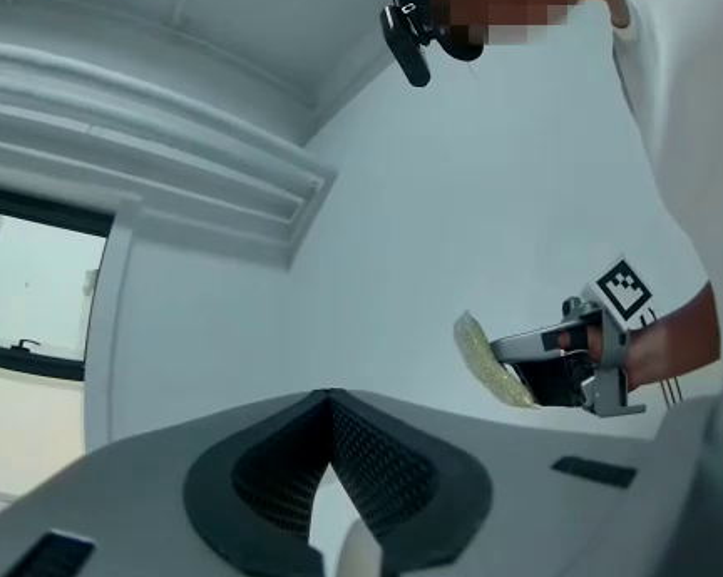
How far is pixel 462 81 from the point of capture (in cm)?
80.7

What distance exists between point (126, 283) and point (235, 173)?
0.81 m

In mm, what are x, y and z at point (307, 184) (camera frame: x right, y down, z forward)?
(-307, -605, 1366)

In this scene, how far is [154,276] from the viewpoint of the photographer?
0.97 metres

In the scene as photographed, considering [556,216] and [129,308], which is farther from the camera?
[129,308]

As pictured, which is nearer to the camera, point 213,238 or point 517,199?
point 517,199

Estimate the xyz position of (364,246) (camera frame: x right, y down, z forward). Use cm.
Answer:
(1.3, -18.3, 109.6)

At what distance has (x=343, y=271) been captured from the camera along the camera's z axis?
3.820ft

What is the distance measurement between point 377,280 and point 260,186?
0.92 metres

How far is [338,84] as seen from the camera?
160.2 cm

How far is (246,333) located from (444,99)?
58.15 inches

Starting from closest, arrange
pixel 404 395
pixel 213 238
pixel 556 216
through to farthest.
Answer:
pixel 556 216 → pixel 404 395 → pixel 213 238

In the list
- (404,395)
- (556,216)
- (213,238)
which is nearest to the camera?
(556,216)

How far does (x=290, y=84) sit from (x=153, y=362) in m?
2.22

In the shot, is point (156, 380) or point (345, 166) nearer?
point (156, 380)

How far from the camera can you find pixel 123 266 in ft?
2.76

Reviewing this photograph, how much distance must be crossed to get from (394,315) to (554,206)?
618mm

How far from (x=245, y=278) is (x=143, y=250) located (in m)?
0.56

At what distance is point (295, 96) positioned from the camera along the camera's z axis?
66.86 inches

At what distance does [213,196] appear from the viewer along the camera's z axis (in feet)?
4.05

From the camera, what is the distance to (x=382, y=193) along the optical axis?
1057 mm

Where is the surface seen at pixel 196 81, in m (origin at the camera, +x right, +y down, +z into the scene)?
(-1.006, -1.319, 1.080)

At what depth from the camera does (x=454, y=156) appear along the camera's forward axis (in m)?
0.83
